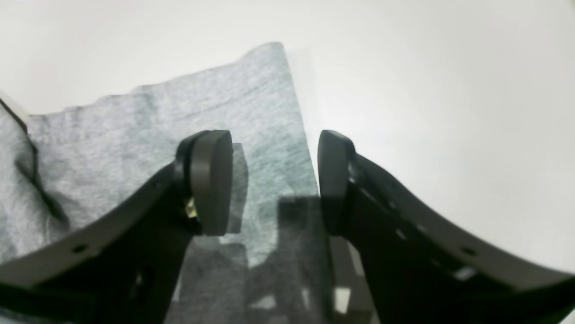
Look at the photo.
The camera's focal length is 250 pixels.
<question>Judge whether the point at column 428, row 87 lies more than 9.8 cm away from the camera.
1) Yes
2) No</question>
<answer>1)</answer>
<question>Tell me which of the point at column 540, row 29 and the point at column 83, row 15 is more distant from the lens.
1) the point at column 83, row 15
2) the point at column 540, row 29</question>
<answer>1)</answer>
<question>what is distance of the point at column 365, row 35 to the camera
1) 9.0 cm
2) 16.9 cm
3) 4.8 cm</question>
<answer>2)</answer>
